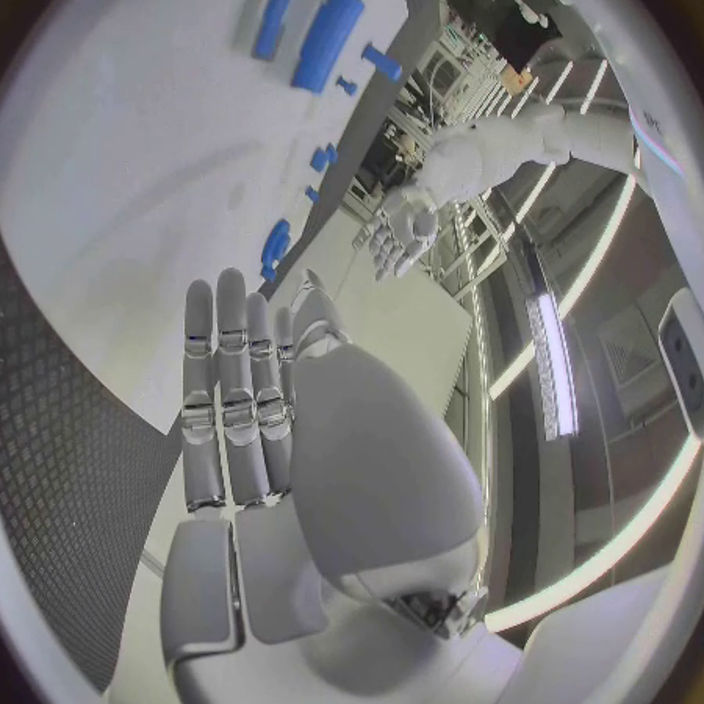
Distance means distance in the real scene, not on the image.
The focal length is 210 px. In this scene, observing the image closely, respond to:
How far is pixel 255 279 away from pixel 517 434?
270.3 cm

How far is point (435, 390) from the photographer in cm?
128.7

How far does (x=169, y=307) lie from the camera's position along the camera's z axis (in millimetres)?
127

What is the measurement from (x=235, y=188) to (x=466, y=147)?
0.368 m

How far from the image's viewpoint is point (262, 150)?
140 mm

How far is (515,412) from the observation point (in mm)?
2002

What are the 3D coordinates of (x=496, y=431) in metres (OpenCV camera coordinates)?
(1.654, 0.707, 2.014)

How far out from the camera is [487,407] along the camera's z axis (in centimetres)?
209.7

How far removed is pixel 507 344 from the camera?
226.7 cm

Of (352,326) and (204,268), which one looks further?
(352,326)

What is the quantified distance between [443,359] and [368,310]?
1.945 ft

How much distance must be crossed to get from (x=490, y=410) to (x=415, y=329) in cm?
158.5

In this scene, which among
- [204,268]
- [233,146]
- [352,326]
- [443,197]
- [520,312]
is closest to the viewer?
[233,146]

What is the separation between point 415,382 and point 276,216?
1125 mm

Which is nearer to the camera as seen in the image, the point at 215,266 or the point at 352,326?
the point at 215,266

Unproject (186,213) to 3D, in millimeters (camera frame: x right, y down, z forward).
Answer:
(-104, -72, 99)

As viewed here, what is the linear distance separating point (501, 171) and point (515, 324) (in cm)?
262.6

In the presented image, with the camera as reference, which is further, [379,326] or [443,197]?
[379,326]

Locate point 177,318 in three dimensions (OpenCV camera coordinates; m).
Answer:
(-0.150, -0.024, 0.143)

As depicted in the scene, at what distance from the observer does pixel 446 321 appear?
1.400 meters

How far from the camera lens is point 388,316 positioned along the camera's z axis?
1.213 metres

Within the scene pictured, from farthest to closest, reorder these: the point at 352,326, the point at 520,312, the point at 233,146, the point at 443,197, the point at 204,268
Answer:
the point at 520,312
the point at 352,326
the point at 443,197
the point at 204,268
the point at 233,146

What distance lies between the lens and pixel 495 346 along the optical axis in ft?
7.908
